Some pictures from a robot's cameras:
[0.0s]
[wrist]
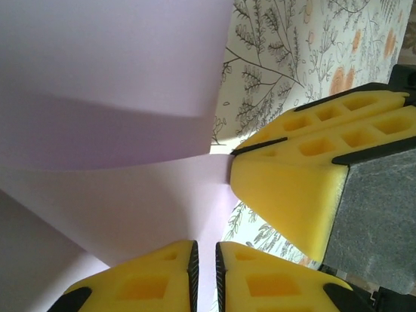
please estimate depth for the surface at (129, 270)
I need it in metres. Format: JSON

{"result_m": 0.072}

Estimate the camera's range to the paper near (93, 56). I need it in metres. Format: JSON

{"result_m": 0.073}

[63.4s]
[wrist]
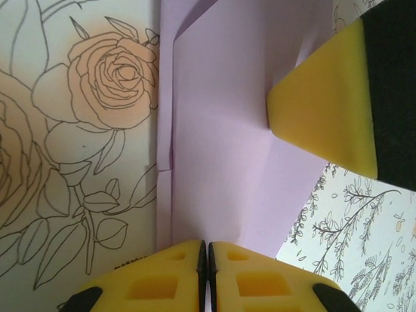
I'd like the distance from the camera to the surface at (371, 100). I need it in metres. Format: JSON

{"result_m": 0.063}

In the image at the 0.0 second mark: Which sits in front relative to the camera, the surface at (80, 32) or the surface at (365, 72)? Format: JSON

{"result": "surface at (80, 32)"}

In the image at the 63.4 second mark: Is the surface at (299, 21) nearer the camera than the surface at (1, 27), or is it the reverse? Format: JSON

{"result": "surface at (1, 27)"}

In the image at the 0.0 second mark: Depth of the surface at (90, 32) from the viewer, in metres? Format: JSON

{"result_m": 0.071}

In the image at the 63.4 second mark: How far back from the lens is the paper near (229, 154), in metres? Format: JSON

{"result_m": 0.103}

